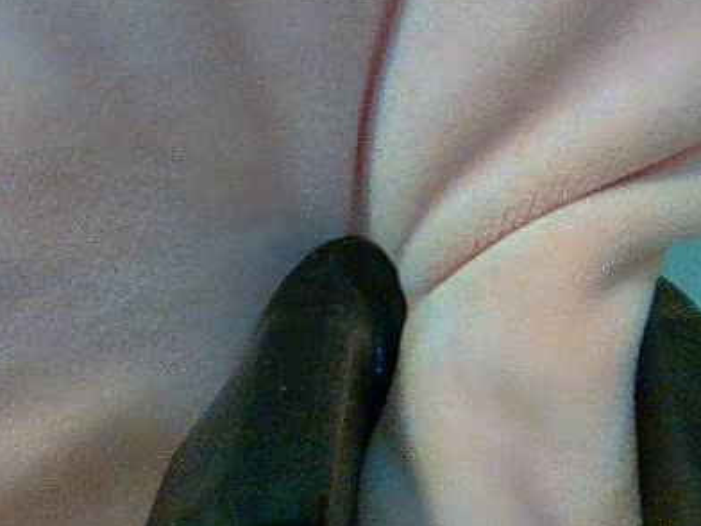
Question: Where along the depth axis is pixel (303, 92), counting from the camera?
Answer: 85 millimeters

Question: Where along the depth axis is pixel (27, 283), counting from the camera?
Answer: 80 millimeters

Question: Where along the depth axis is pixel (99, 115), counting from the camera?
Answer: 77 millimeters

